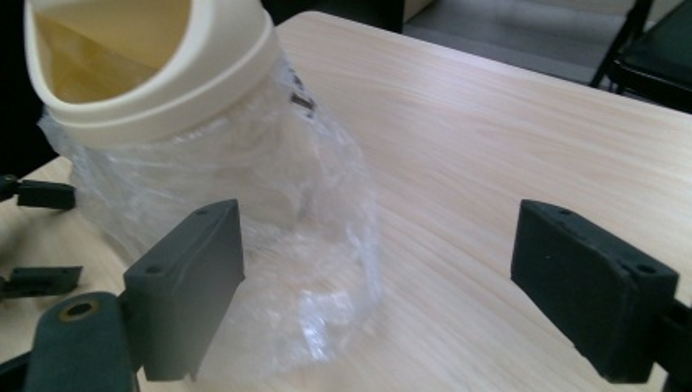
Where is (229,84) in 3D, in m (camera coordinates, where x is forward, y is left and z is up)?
(0.173, 0.057, 0.055)

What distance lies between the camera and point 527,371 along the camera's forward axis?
20.5cm

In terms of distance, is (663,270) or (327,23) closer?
(663,270)

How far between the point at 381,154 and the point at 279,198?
12.4 cm

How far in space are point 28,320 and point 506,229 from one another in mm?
365

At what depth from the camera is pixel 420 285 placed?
245mm

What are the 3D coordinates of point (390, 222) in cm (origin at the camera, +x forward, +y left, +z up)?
(28.1, -3.6, -2.2)

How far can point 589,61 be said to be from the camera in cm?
155.0

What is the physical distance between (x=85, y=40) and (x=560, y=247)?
26.6cm

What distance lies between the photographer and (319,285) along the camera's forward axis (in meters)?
0.252

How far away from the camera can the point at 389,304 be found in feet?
0.787

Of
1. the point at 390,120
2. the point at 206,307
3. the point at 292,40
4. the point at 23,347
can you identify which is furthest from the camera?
the point at 292,40

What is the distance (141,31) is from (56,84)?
0.056 meters

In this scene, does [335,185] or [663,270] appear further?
[335,185]

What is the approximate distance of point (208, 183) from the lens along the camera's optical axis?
204 mm

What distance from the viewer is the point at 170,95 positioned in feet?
0.529

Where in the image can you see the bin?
[150,77]

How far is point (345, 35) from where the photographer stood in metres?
0.484
